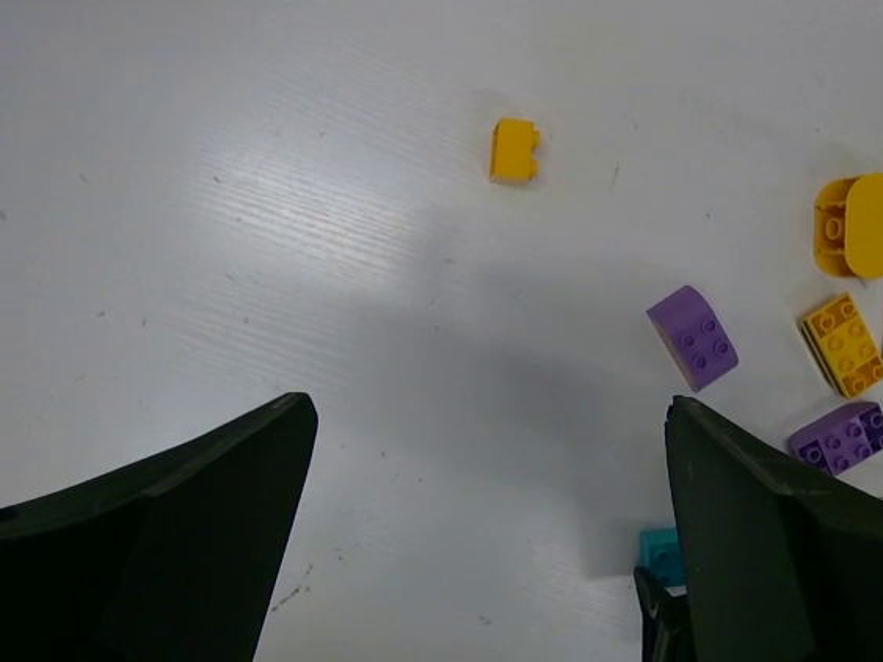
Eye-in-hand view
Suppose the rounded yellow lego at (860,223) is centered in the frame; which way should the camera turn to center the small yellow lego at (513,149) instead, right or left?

left

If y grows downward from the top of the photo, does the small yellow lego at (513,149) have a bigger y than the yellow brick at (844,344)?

no

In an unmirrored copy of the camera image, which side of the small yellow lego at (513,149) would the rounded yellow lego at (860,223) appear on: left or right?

right

